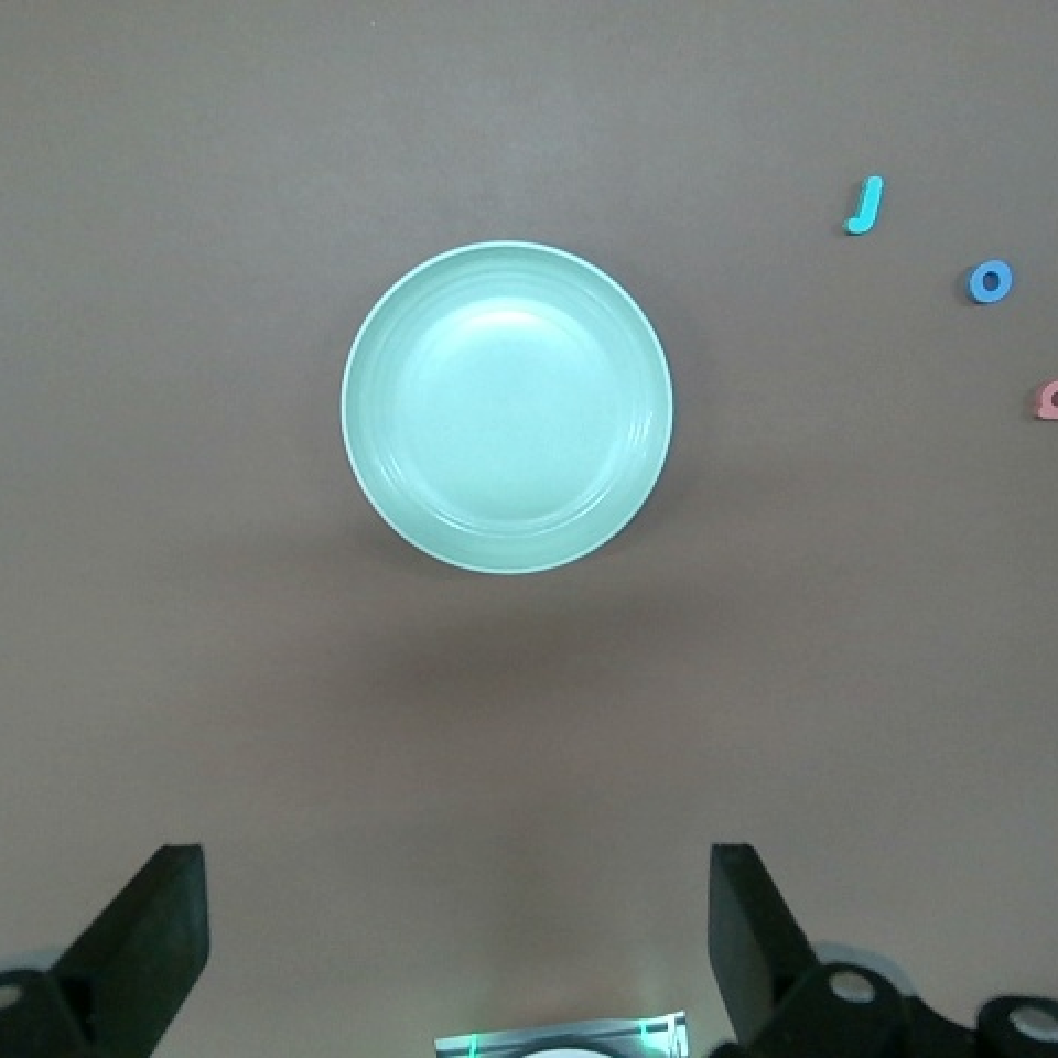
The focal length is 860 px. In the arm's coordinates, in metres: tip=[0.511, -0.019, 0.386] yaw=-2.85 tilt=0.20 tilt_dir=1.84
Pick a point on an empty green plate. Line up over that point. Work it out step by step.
Empty green plate: pixel (508, 408)
Going straight down, the gripper lands at: (498, 464)
Offset right in the image ~ 0.007 m
Offset up in the image ~ 0.034 m
Image right, in the arm's axes = (cos(yaw), sin(yaw)) = (cos(-2.85), sin(-2.85)) = (-0.958, -0.287)
Image up, in the arm's axes = (-sin(yaw), cos(yaw)) = (0.287, -0.958)
Move = offset right * image right + offset up * image up = 0.007 * (-0.958, -0.287) + 0.034 * (0.287, -0.958) = (0.003, -0.035) m
Target = tip + move = (0.511, -0.019) + (0.003, -0.035) = (0.514, -0.054) m
Length of the move = sqrt(0.003**2 + (-0.035)**2) = 0.035 m
Lined up before the move (within 0.02 m)? 0.035 >= 0.02, so no
